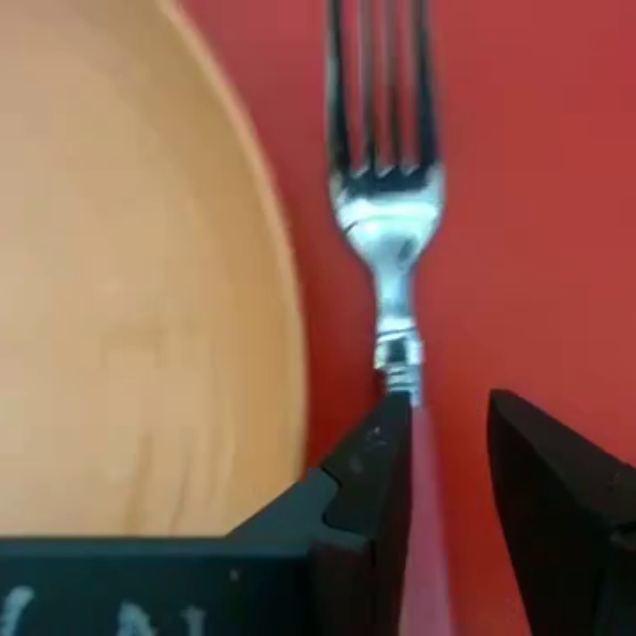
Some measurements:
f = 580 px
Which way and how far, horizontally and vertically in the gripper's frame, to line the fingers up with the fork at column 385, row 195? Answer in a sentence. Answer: It's 13 mm to the left and 37 mm up in the gripper's frame.
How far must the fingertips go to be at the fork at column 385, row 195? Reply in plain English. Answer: Straight-line range from the fingertips to the fork at column 385, row 195: 59 mm.
